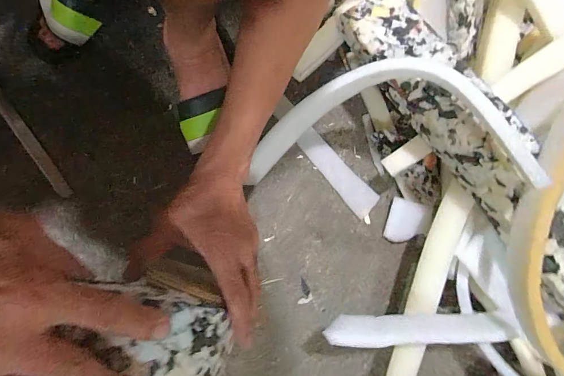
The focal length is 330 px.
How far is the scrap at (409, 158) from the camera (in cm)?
38.8
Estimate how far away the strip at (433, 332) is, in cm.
31.6
